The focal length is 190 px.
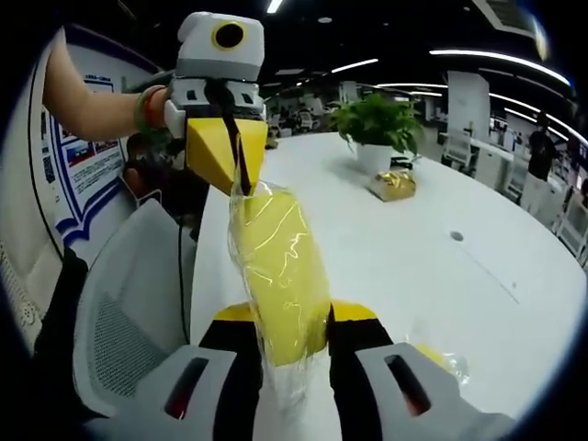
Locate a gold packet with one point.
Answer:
(393, 182)

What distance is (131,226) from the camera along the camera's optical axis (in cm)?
28.1

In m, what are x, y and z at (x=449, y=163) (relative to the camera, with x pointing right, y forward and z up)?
(2.565, 2.384, 0.906)

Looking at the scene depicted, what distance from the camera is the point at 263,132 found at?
101 millimetres

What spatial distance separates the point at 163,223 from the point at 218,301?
225mm

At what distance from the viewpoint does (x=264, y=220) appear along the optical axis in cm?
8.7

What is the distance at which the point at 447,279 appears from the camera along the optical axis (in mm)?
270

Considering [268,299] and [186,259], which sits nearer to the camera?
[268,299]

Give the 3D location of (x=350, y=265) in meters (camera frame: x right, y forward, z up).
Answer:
(0.103, 0.347, -0.091)

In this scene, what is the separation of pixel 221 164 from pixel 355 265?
0.326 metres

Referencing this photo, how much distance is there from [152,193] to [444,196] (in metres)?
2.133

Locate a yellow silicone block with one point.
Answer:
(280, 265)

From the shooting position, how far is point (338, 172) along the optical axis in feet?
2.574

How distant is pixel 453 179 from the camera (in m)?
0.662

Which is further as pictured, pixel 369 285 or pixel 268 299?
pixel 369 285

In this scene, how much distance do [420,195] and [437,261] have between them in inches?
12.66

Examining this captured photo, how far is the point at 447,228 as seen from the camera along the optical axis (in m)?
0.393

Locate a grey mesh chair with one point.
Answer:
[129, 303]

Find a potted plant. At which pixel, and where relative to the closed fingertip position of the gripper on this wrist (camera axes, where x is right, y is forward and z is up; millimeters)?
(378, 124), offset (277, 453, 381)

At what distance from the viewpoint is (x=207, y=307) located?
287 millimetres
